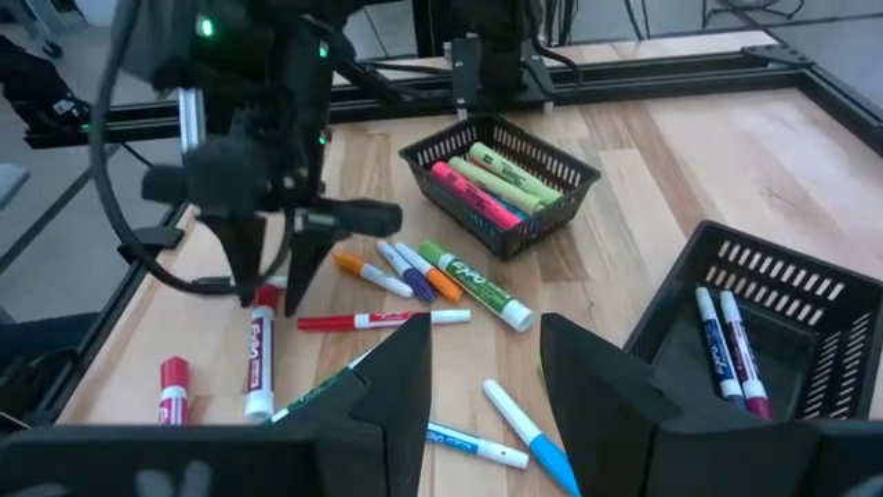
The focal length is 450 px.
So that the arms' paths don't cross, which object should the right-hand arm in the image handle, the purple-capped marker at pixel column 409, row 274 or the cap at pixel column 173, row 367? the purple-capped marker
Hauling the cap at pixel column 173, row 367 over to the purple-capped marker at pixel column 409, row 274, which side of the cap at pixel column 173, row 367 is the trailing side, left or right? left
With y pointing up, when moving the mouse from the purple-capped marker at pixel column 409, row 274 to the cap at pixel column 173, row 367, is the vertical offset negative or positive? negative
